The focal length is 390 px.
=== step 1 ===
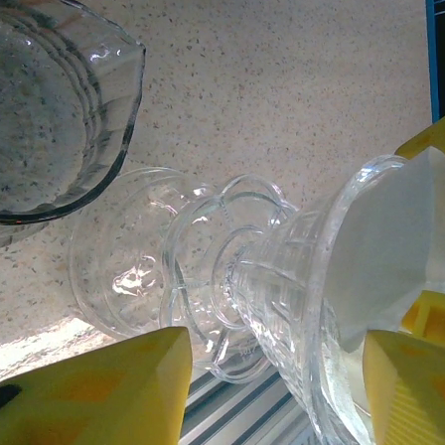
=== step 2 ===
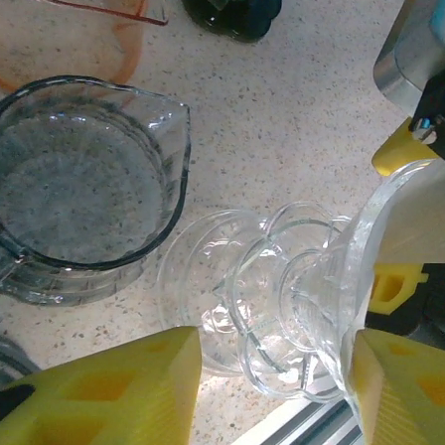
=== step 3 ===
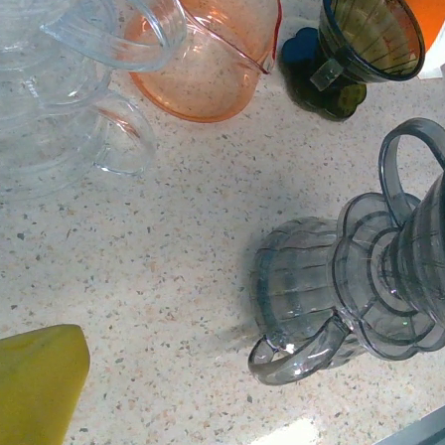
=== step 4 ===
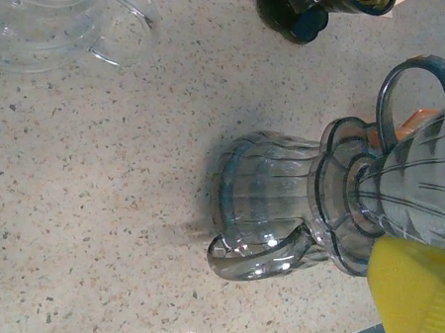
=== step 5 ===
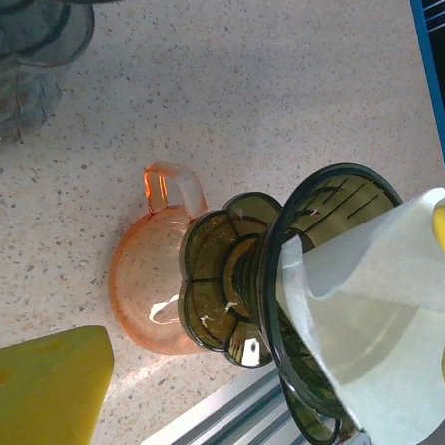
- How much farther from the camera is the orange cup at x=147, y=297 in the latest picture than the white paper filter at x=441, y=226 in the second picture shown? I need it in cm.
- 12.9 cm
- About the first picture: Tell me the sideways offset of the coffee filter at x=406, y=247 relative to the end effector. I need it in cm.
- right 3.8 cm
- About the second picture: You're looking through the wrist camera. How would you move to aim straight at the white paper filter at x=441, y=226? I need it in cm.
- right 5.9 cm / up 0.4 cm
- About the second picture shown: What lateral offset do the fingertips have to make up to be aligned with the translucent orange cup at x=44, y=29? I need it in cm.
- left 14.3 cm
